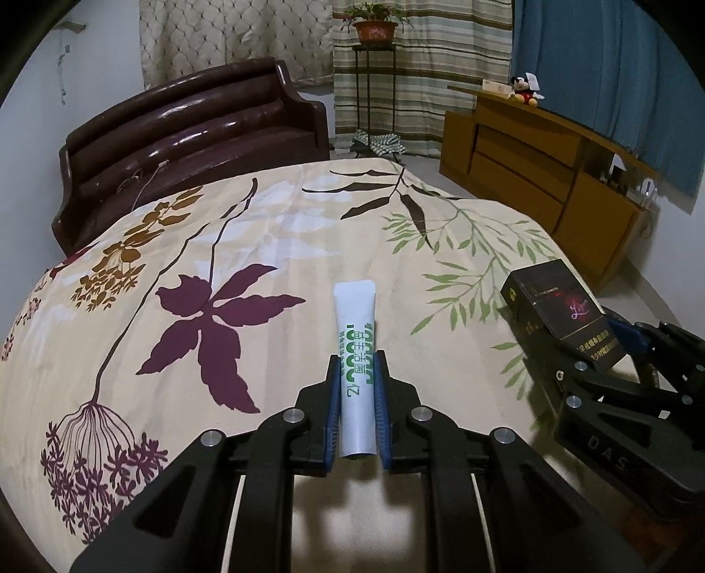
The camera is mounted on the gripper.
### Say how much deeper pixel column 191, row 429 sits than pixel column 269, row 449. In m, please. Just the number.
0.056

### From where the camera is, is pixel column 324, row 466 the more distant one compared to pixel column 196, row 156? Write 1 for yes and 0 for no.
0

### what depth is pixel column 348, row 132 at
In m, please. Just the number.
1.947

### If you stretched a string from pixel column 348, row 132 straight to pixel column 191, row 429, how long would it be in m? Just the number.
2.325

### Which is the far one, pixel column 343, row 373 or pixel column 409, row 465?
pixel column 343, row 373

